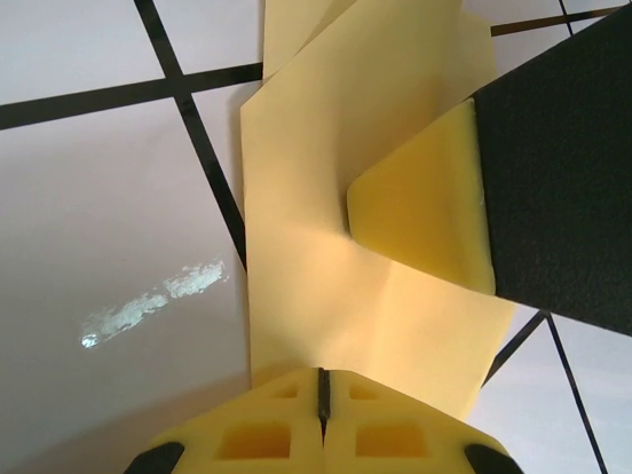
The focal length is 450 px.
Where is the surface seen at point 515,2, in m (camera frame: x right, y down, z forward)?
(0.082, -0.096, 0.181)

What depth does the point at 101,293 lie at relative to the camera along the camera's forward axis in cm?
7.8

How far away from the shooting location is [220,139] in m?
0.10

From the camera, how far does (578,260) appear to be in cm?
7.2

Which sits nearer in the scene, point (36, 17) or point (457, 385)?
point (36, 17)

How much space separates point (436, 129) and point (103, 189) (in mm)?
62

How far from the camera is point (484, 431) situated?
0.13 meters

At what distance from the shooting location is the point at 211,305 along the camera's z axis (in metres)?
0.09

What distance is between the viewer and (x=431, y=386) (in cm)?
12.1

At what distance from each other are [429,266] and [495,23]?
12.7 cm

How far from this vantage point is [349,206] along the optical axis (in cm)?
10.9

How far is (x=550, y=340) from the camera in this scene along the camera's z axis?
0.521 feet

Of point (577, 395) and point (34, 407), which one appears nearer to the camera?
point (34, 407)

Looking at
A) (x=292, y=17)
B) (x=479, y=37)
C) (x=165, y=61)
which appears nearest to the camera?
(x=165, y=61)

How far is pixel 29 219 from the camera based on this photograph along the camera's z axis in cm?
7.4

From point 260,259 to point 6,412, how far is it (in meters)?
0.05

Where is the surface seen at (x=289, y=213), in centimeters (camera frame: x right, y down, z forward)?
(-0.6, -0.5, 10.2)

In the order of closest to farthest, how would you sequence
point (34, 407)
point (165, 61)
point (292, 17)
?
point (34, 407)
point (165, 61)
point (292, 17)

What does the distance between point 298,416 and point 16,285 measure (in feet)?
0.16

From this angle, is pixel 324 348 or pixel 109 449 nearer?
pixel 109 449

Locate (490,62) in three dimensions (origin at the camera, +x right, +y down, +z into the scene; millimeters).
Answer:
(64, -64, 163)

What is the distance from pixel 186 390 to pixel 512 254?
64 millimetres

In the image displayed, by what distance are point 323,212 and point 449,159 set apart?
35 millimetres
